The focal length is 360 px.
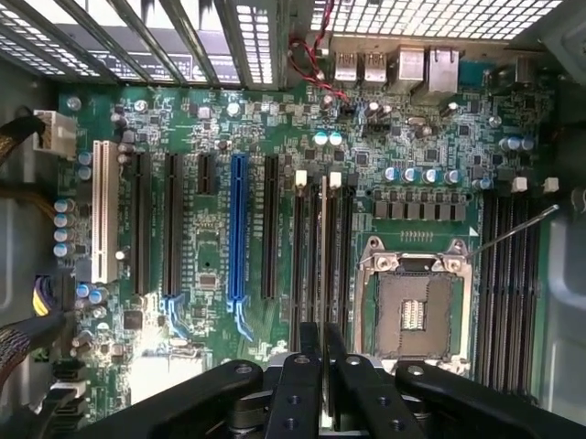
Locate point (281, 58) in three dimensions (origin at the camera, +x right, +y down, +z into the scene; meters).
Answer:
(-0.005, -0.084, 0.182)

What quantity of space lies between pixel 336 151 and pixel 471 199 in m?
0.095

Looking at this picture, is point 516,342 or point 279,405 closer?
point 279,405

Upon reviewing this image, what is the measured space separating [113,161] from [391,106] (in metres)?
0.177

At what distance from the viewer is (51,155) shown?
220 millimetres

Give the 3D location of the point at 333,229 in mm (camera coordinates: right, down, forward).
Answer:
(26, 3, 230)

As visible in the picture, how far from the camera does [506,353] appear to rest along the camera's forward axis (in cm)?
23.9

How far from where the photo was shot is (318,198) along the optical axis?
228 mm

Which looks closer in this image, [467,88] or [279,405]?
[279,405]

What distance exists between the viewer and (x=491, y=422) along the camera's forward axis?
8.1 centimetres

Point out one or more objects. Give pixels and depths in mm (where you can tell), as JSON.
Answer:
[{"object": "CPU socket", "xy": [411, 311], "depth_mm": 235}, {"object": "ram", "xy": [322, 247]}]

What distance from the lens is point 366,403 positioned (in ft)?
0.271

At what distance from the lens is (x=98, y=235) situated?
8.41 inches

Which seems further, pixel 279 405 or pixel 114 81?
pixel 114 81

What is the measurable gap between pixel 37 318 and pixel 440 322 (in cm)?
23.1

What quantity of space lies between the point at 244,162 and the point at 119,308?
0.407ft

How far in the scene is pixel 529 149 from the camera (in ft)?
0.772

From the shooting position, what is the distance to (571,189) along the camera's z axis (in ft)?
0.730
